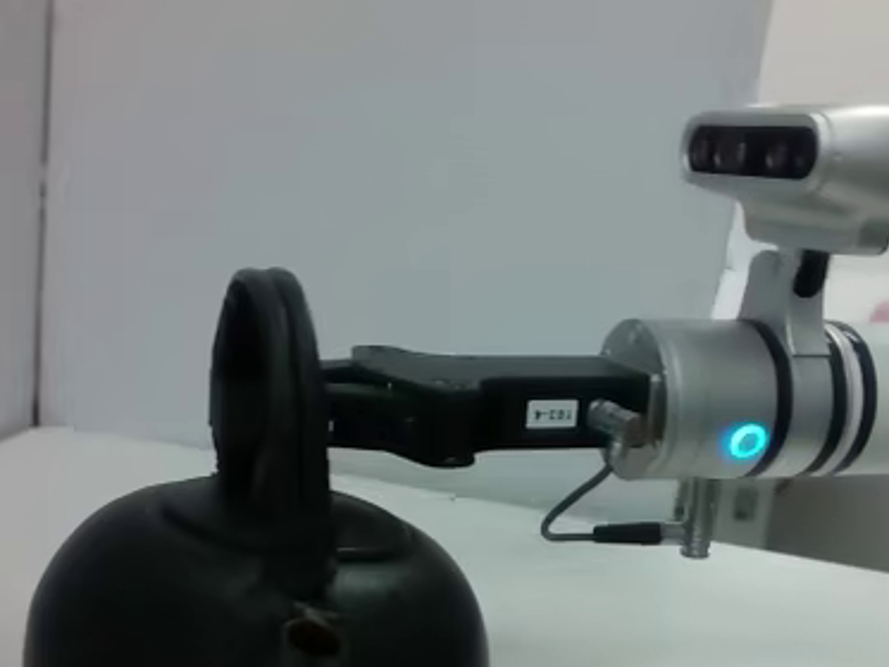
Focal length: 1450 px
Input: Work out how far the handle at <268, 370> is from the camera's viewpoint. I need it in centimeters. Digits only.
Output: 36.1
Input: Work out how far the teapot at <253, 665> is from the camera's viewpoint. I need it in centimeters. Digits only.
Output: 35.1
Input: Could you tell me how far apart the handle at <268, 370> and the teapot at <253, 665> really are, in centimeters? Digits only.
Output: 7.4
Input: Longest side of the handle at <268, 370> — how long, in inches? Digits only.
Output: 2.9
